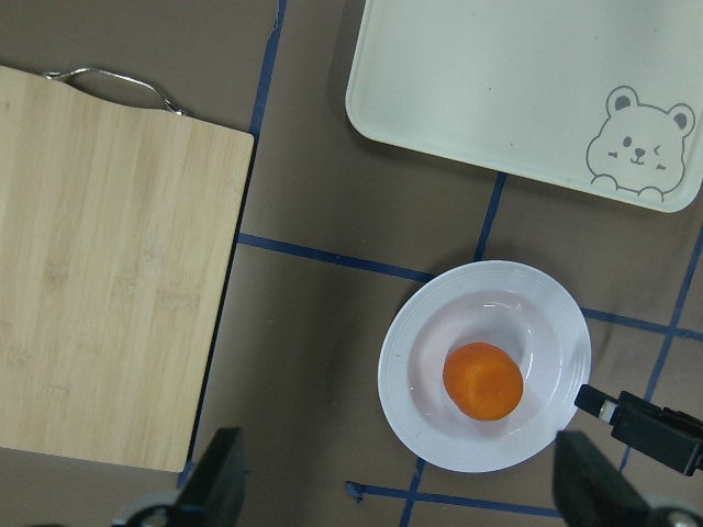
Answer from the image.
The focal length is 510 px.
L/R of the orange w.r.t. gripper: right
the round white plate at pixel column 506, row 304 left-right offset from the fingertips (m): 0.143 to the right
depth of the round white plate (m): 0.518
